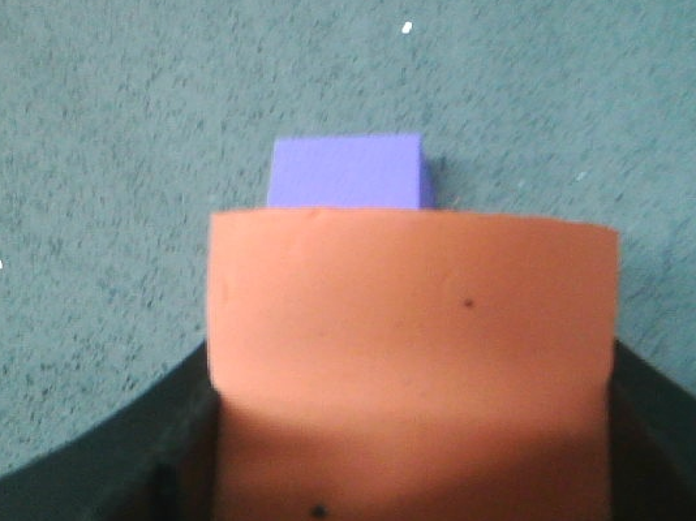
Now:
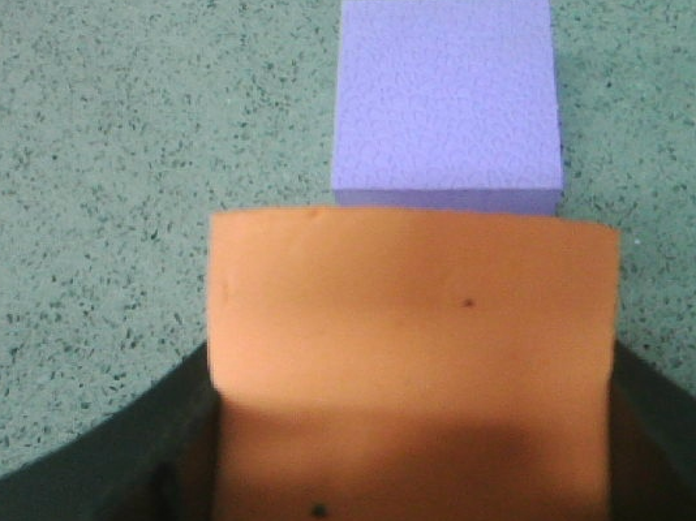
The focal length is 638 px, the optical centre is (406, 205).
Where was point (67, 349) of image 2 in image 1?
[83, 390]
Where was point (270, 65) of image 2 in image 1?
[242, 172]
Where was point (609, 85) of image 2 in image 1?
[497, 184]
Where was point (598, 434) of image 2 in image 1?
moved
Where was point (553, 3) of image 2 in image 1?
[459, 119]
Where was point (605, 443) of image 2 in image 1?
moved
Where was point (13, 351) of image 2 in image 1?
[44, 391]
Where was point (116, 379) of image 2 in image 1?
hidden
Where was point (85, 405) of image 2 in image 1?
hidden
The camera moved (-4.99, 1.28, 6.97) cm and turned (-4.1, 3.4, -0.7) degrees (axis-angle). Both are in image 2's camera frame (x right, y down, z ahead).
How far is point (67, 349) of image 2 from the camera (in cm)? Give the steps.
Match in image 1: (83, 390)
Lens distortion: small
Corrected for the turn = (83, 390) rotated by (4.1, -3.4, 0.7) degrees = (38, 342)
Disparity in x = 38 - 67 = -29 px
Pixels from centre = 38 - 406 = -368 px
Depth = (focal length × move right - pixels from centre × move ahead) / disparity = (638 × (-4.99) - (-368) × 6.97) / (-29) = (-3183.62 - (-2564.96)) / (-29) = -618.66 / (-29) = 21.3 cm
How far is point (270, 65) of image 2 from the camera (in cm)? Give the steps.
Match in image 1: (242, 172)
Lens distortion: small
Corrected for the turn = (242, 172) rotated by (4.1, -3.4, 0.7) degrees = (200, 123)
Disparity in x = 200 - 270 = -70 px
Pixels from centre = 200 - 406 = -206 px
Depth = (focal length × move right - pixels from centre × move ahead) / disparity = (638 × (-4.99) - (-206) × 6.97) / (-70) = (-3183.62 - (-1435.82)) / (-70) = -1747.8 / (-70) = 25.0 cm
